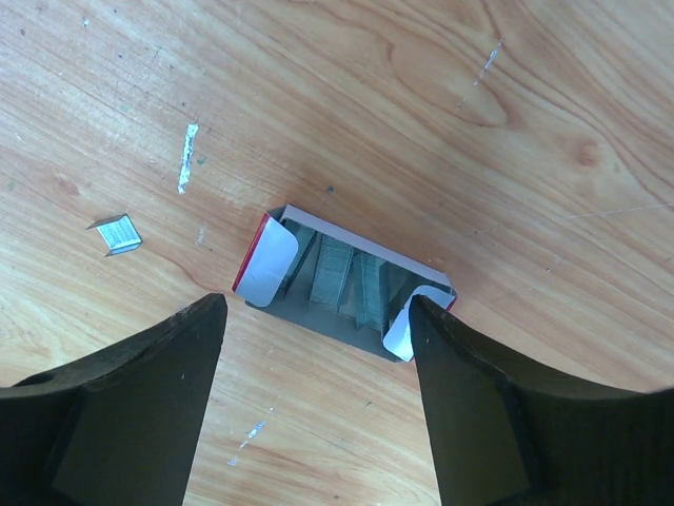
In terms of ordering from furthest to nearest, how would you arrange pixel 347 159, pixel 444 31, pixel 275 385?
pixel 275 385, pixel 347 159, pixel 444 31

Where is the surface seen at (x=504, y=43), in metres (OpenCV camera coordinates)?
(0.051, -0.062, 0.122)

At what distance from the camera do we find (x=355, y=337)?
6.31 inches

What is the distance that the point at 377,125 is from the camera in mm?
135

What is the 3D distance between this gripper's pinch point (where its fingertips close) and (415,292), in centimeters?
3.6

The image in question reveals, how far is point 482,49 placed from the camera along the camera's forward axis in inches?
4.82

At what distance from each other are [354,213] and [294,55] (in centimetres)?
5.6

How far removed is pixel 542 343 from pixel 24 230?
0.22m

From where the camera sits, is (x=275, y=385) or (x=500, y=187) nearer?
(x=500, y=187)

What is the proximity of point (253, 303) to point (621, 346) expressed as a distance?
159 mm

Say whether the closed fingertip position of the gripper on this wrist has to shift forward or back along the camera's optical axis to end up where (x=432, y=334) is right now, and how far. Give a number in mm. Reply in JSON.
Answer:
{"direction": "back", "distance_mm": 32}

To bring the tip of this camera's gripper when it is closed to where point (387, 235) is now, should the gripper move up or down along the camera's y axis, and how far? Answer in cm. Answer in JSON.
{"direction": "up", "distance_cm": 2.5}

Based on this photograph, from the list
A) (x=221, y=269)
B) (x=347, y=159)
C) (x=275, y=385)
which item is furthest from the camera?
(x=275, y=385)

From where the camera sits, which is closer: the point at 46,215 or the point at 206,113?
the point at 206,113

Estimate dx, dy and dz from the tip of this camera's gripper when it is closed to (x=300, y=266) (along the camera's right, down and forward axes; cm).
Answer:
(-0.6, -1.4, 0.0)

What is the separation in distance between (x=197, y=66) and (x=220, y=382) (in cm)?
13.9

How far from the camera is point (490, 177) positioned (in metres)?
0.14

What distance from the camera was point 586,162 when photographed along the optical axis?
0.454 ft

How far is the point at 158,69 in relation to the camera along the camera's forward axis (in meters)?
0.13

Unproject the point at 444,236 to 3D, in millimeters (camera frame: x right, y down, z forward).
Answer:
(42, -5, 154)

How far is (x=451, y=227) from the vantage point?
5.98 inches

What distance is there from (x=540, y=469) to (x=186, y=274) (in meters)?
0.14

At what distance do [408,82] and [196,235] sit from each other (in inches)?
3.70

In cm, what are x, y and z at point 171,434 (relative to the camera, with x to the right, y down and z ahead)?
(-4.0, 4.6, 10.1)

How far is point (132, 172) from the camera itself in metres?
0.15

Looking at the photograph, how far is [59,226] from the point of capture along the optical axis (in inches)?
6.19

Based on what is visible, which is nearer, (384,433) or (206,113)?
(206,113)
